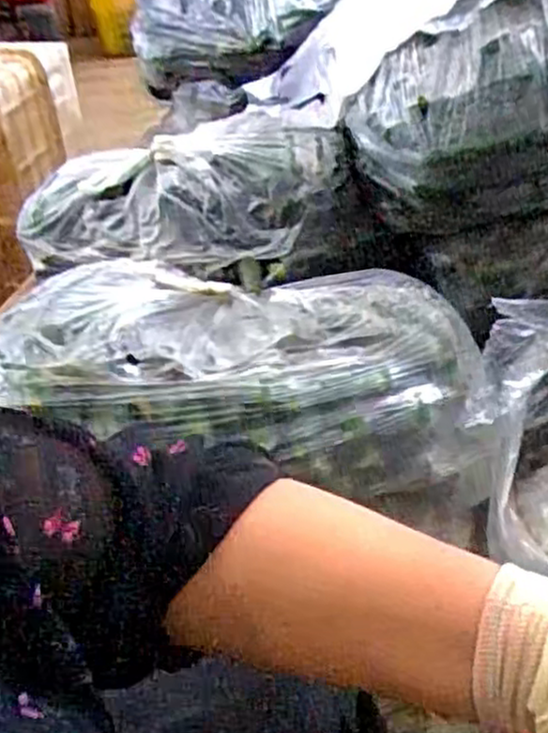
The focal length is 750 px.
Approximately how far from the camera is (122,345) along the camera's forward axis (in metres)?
0.678

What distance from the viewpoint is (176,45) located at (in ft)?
4.003

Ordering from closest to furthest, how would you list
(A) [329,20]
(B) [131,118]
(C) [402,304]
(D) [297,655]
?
(D) [297,655] → (C) [402,304] → (A) [329,20] → (B) [131,118]

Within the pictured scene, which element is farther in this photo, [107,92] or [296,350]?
[107,92]

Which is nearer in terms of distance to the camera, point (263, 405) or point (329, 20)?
point (263, 405)

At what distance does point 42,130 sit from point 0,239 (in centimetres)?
22.6

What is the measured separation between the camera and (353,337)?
0.726 metres

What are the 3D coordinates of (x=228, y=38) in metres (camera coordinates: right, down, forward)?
(-0.068, -0.495, 1.155)

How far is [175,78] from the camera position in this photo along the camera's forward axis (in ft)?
4.129

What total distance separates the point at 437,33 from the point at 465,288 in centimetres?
28.7

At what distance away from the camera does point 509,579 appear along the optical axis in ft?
0.960

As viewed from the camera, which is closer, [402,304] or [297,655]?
[297,655]

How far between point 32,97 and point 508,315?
96.8 cm

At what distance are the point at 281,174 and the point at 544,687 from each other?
703 mm

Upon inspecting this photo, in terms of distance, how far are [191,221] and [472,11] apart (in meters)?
0.390

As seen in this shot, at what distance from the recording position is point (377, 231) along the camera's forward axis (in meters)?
0.913

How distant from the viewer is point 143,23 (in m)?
1.234

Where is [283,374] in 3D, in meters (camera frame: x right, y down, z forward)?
(0.009, 0.007, 0.672)

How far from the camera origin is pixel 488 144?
2.644 feet

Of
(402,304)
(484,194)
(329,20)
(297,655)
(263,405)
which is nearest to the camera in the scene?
(297,655)

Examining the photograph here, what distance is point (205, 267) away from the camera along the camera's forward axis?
88.3 cm

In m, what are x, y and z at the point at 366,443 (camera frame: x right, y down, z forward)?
(0.085, 0.070, 0.678)

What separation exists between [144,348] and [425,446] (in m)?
0.277
